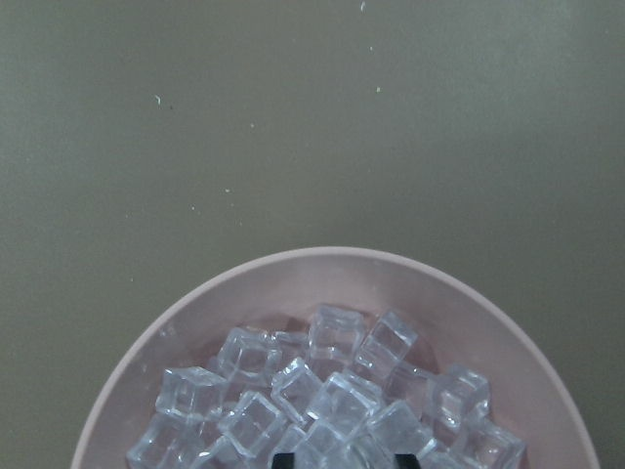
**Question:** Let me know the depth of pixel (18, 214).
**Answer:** Close to 11.7 in.

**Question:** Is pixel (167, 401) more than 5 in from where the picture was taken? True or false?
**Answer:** true

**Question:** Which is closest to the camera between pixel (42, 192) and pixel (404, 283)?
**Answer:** Pixel (404, 283) sits closer.

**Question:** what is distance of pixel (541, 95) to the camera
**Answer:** That's 12.6 in.

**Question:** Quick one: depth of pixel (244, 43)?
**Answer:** Approximately 13.1 in.

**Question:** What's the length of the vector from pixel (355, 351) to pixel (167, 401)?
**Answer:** Just about 3.7 in.

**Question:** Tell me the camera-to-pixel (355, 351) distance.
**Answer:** Roughly 9.2 in.

